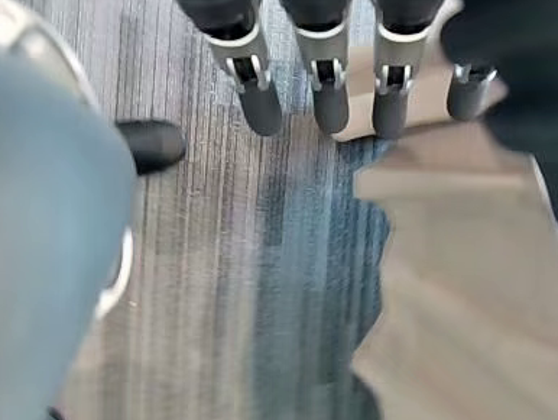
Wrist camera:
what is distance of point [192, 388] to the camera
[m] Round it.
Roughly 0.64 meters.
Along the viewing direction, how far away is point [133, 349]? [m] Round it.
Its depth is about 0.61 meters.
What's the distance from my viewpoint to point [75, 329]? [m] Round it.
About 0.20 meters.
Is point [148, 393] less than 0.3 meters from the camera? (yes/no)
No
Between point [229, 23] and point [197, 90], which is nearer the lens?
The closer one is point [229, 23].
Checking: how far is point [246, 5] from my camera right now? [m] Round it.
About 0.11 meters from the camera.
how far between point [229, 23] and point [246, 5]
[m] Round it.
About 0.01 meters apart.
